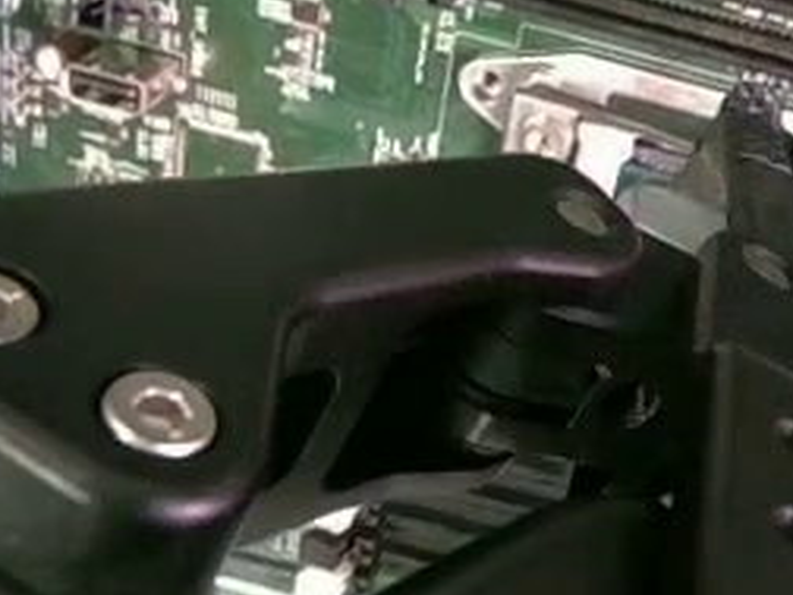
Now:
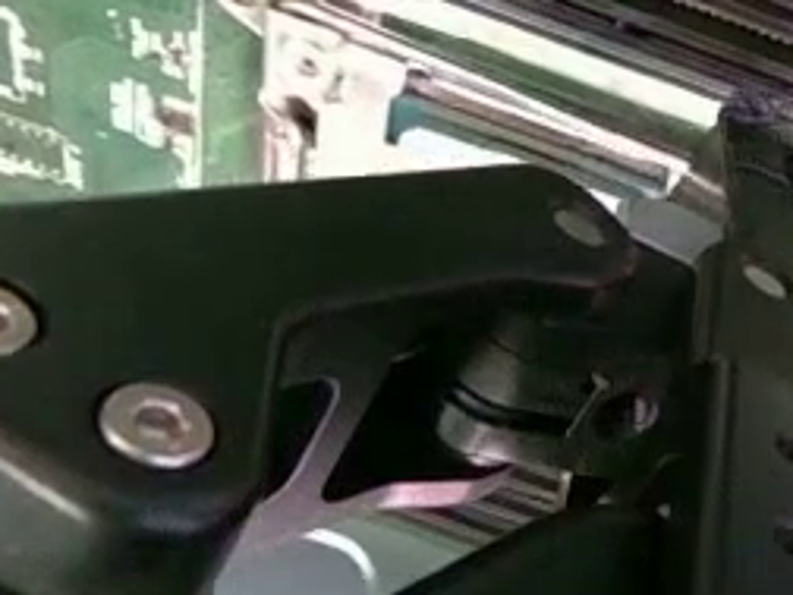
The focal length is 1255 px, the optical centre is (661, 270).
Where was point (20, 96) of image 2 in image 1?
hidden
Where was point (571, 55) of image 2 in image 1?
hidden
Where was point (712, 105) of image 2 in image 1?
out of view
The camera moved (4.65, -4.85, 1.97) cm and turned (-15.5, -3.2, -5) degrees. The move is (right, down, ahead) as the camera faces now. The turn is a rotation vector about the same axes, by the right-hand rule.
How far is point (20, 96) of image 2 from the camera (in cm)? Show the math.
Same point in image 1: hidden, so can't triangulate
Depth ~ 20.2 cm
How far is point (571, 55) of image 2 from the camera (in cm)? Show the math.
Same point in image 1: hidden, so can't triangulate
Depth ~ 17.2 cm
